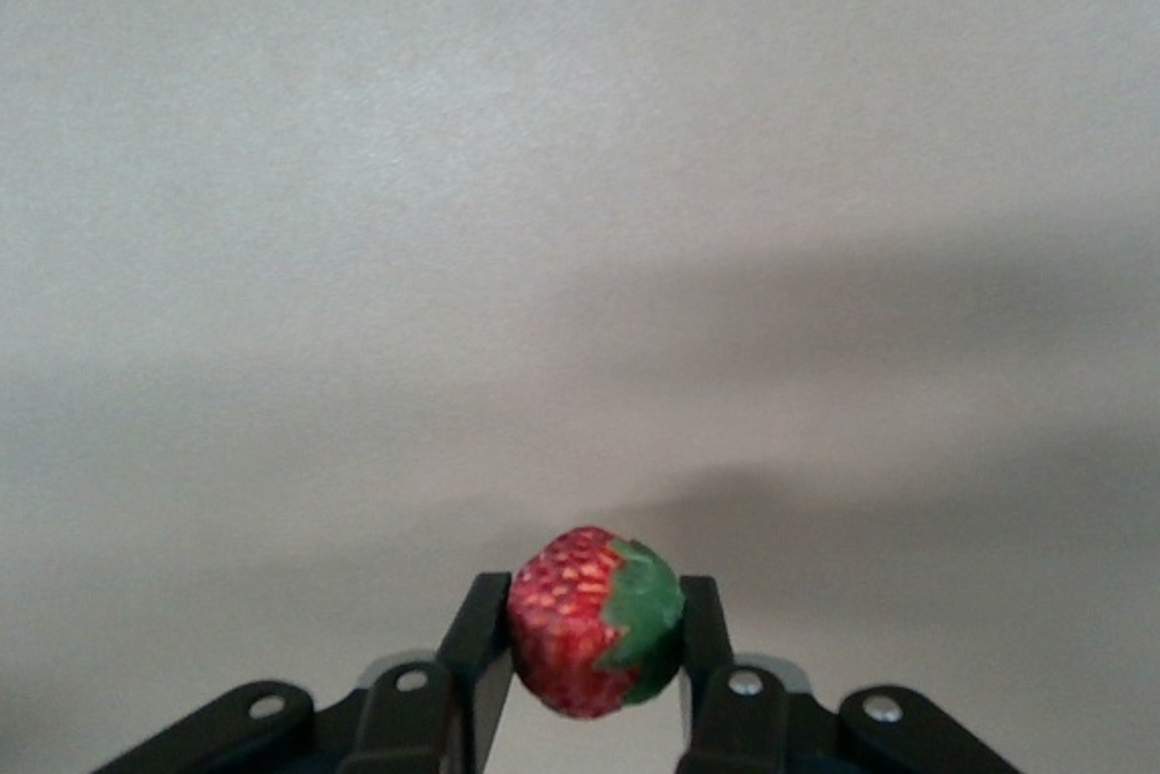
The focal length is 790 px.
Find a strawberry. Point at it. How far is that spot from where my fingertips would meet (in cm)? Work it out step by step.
Where the fingertips would meet: at (600, 621), depth ≈ 16.4 cm
Strawberry: at (591, 621), depth ≈ 13.3 cm
Ahead = object depth - fingertip depth = 13.3 - 16.4 = -3.1 cm
Right of the fingertips ≈ 0.1 cm
Down from the fingertips ≈ -1.1 cm
Straight-line distance = √(ahead² + right² + down²) = √((-3.1)² + 0.1² + (-1.1)²) = 3.3 cm
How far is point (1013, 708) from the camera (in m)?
0.212
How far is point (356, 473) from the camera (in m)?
0.214
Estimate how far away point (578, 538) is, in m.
0.146
